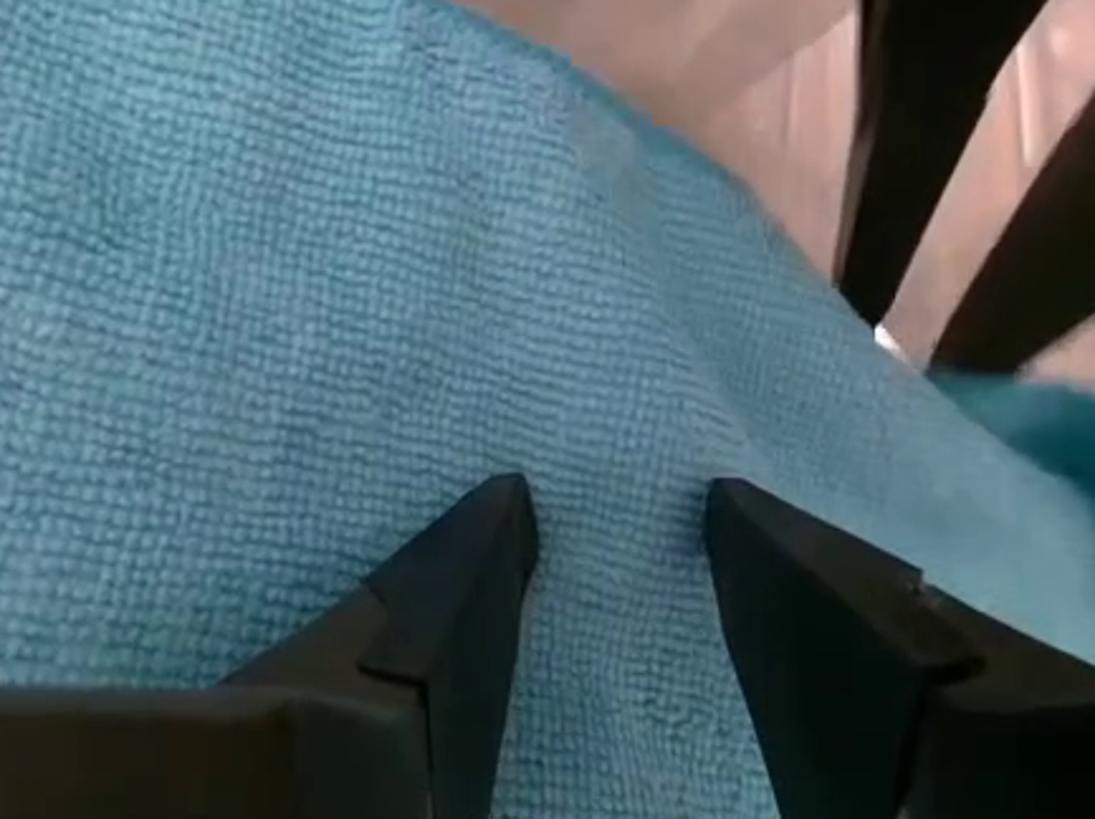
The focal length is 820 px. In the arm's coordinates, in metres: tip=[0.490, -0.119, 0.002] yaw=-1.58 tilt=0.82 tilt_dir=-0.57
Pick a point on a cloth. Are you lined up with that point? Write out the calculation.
Cloth: at (218, 261)
Spot straight below the gripper: (613, 529)
Gap right in the picture ≈ -0.052 m
Gap up in the picture ≈ 0.030 m
Picture right, in the arm's axes = (cos(yaw), sin(yaw)) = (cos(-1.58), sin(-1.58)) = (-0.009, -1.000)
Picture up, in the arm's axes = (-sin(yaw), cos(yaw)) = (1.000, -0.009)
Move = gap right × picture right + gap up × picture up = -0.052 × (-0.009, -1.000) + 0.030 × (1.000, -0.009) = (0.030, 0.052) m
New position = tip + move = (0.490, -0.119) + (0.030, 0.052) = (0.520, -0.067) m
Distance to move = √(0.030² + 0.052²) = 0.060 m
Lined up (within 0.02 m)? 0.060 ≥ 0.02, so no
